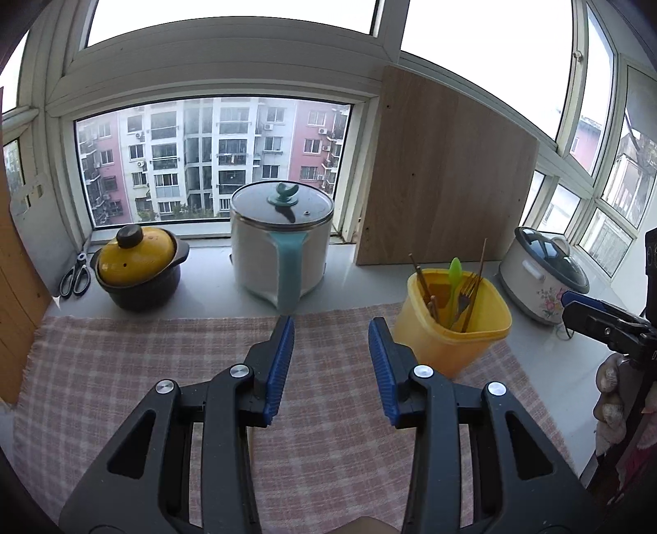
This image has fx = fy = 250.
Q1. How much more distant from the viewpoint is point (479, 289) than point (409, 403)? No need to be exact.
A1. 0.26 m.

Q2. If you stretched a string from point (479, 289) straight to point (139, 109), how long would it be? No need to be exact.
A2. 0.71 m.

Q3. Give me the direct distance from point (465, 81) to point (536, 360). No need to be exact.
A3. 0.68 m.

Q4. Which is closest to the camera between point (300, 199) and point (383, 372)?
A4. Point (383, 372).

Q5. Is point (465, 81) further away from the camera than point (139, 109)? True or false?
A5. True.

Q6. Compute the depth of point (536, 360) in camera coordinates. No need to be exact.
A6. 0.37 m.

